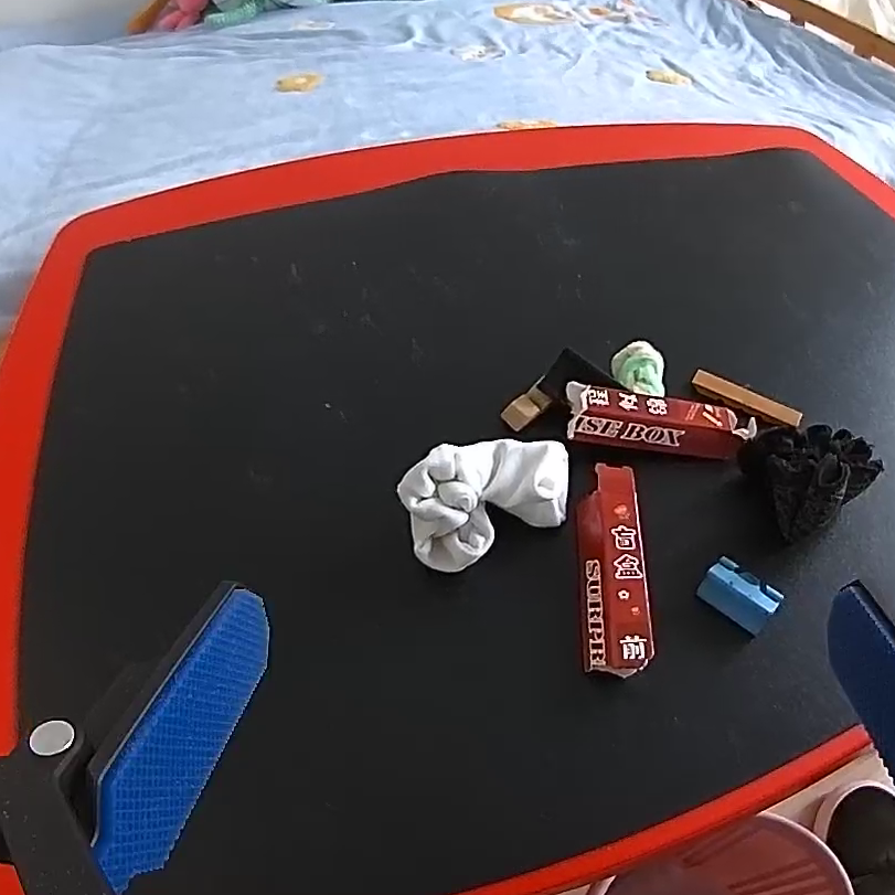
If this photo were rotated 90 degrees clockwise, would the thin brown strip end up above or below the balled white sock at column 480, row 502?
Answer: below
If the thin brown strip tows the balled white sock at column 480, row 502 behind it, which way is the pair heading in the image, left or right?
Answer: right
